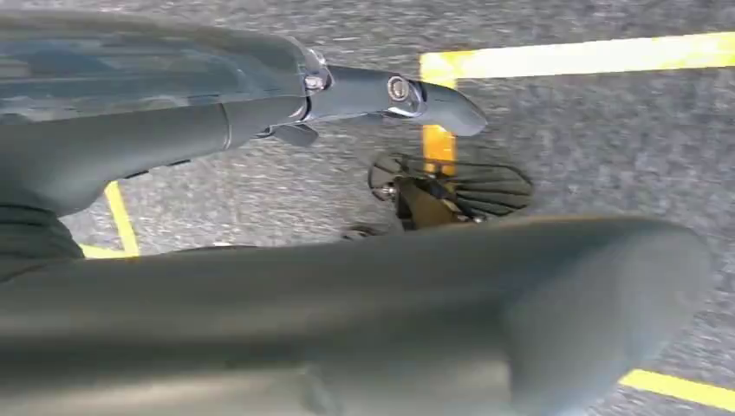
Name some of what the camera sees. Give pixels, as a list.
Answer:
- floor [261, 185]

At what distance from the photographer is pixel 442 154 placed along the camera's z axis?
1.924 ft
